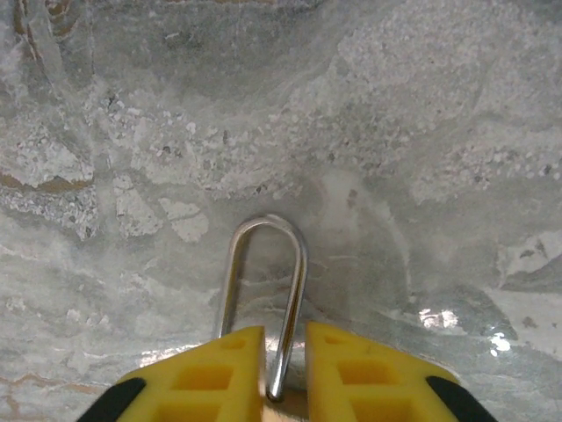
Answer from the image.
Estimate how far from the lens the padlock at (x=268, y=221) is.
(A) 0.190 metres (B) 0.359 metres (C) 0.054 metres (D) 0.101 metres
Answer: (D) 0.101 metres
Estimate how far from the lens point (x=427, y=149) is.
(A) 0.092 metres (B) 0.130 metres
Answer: (A) 0.092 metres
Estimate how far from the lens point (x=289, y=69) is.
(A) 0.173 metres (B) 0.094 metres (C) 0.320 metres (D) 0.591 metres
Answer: (B) 0.094 metres
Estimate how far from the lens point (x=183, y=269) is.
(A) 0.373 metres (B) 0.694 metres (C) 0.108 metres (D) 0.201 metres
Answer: (C) 0.108 metres
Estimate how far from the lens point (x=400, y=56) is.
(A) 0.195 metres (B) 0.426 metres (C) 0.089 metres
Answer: (C) 0.089 metres
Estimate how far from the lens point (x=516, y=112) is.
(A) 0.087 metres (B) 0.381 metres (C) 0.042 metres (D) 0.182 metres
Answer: (A) 0.087 metres
